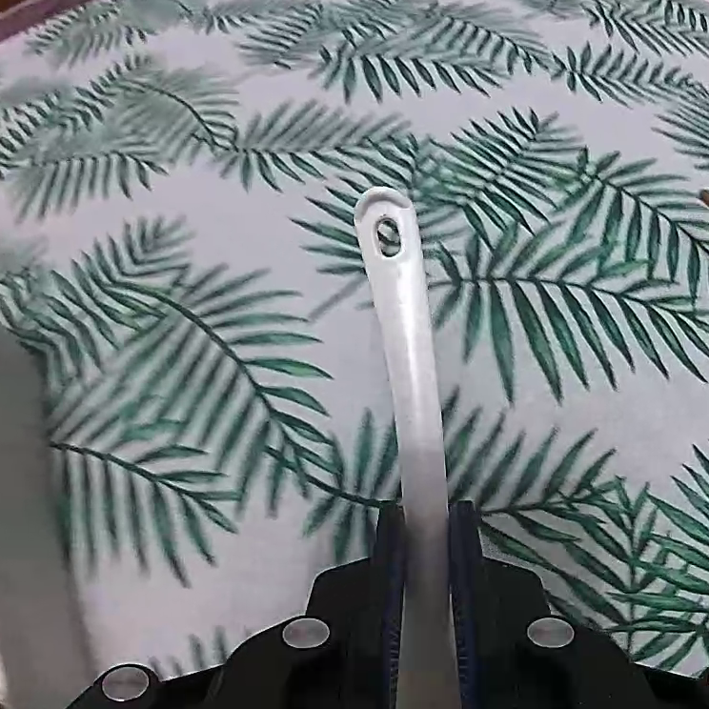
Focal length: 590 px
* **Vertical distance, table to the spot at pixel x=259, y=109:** 0.0 cm
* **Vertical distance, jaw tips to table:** 6.4 cm
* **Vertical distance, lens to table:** 19.5 cm
